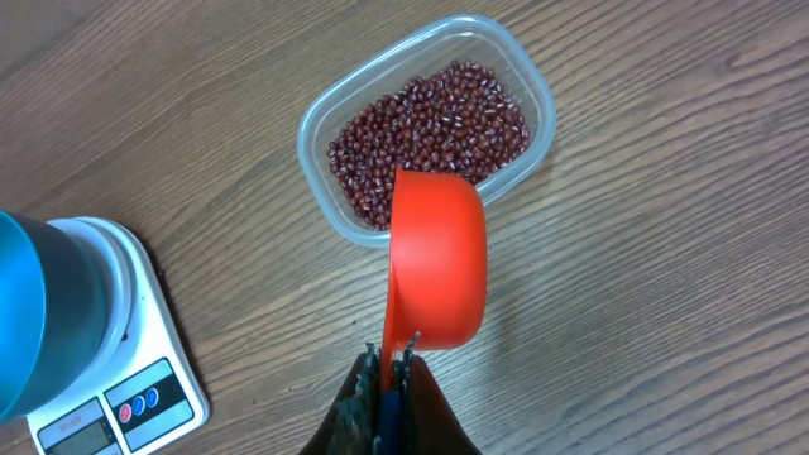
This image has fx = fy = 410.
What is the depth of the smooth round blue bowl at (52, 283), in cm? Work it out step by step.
Actual size ≈ 12.0 cm
Edge pixels: (53, 228), (53, 397)
Size in the image = 397 − 228 = 169 px
Distance = focal length × actual size ÷ size in the image = 410 × 12.0 ÷ 169 = 29.1 cm
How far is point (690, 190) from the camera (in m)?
0.288
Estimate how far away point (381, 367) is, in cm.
8.3
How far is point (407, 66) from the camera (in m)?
0.282
